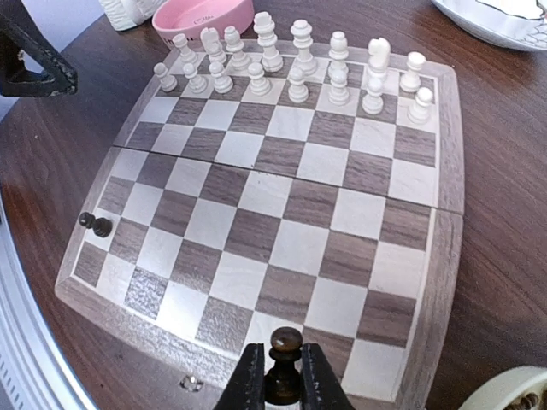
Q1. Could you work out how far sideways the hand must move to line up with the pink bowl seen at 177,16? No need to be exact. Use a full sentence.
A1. Compared with the fingertips, the pink bowl seen at 177,16 sits off to the side by 141 mm to the left.

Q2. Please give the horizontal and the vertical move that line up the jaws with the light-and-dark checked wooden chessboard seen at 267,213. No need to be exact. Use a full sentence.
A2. Depth aside, aligning with the light-and-dark checked wooden chessboard seen at 267,213 needs a move of 9 mm to the left and 7 mm up.

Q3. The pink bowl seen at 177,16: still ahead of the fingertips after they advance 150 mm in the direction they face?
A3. yep

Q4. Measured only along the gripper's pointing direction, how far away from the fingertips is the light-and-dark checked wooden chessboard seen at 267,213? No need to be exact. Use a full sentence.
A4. Along the tool axis, the light-and-dark checked wooden chessboard seen at 267,213 sits beyond the tool tip by 104 mm.

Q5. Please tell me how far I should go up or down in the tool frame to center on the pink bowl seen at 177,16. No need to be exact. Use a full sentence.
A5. In the wrist view, the vertical jog that puts the tool tip in line with the pink bowl seen at 177,16 is 190 mm up.

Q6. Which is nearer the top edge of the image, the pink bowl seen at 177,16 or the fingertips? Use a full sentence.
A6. The pink bowl seen at 177,16 is nearer the top of the image than the fingertips.

